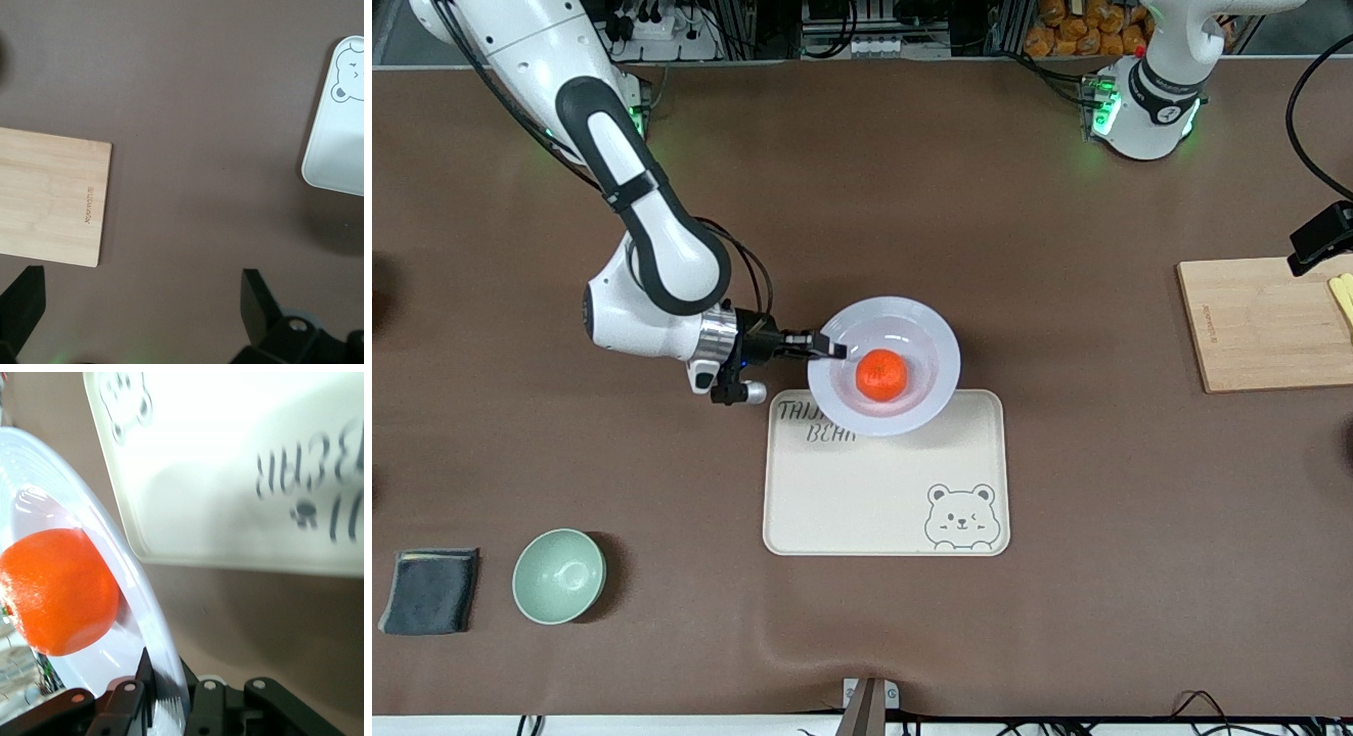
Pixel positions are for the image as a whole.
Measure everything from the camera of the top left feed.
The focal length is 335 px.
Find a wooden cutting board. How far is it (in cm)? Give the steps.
Location: (15, 192)
Opposite edges: (3, 254), (21, 130)
Size in pixels = √((21 − 3)² + (254 − 130)²) = 125 px
True size ≈ 23.9 cm
Depth = focal length × true size ÷ size in pixels = 335 × 23.9 ÷ 125 = 64.1 cm
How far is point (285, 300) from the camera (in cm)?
64.9
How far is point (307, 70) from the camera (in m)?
0.576
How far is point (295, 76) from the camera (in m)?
0.578
